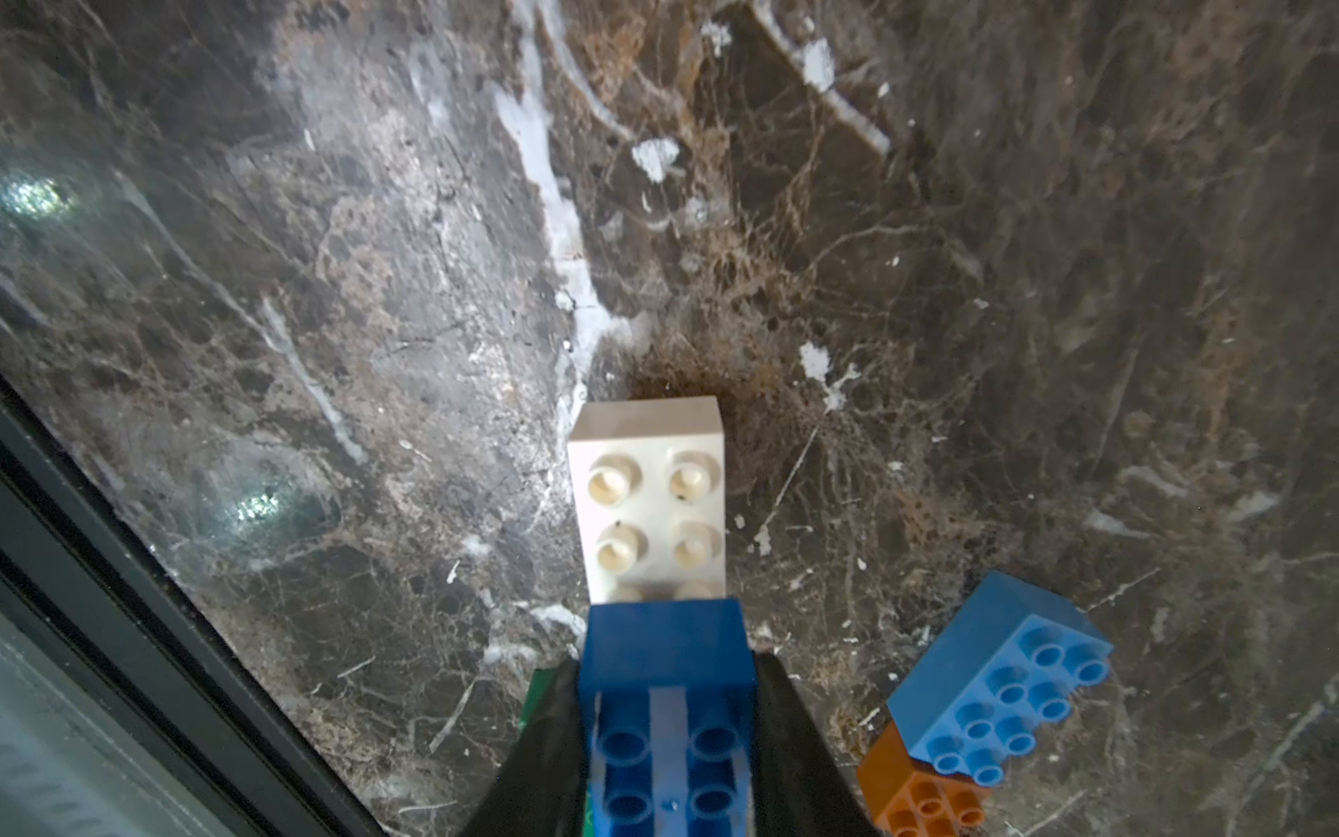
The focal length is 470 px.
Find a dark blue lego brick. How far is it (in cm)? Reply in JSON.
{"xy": [667, 695], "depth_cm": 8.4}
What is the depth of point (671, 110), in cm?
10.6
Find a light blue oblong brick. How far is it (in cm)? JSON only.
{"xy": [1001, 681], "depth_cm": 14.3}
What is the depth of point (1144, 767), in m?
0.192
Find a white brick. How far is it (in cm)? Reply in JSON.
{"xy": [651, 499], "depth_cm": 9.8}
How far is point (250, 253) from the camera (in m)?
0.118
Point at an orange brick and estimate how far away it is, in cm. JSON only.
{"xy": [920, 796], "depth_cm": 16.4}
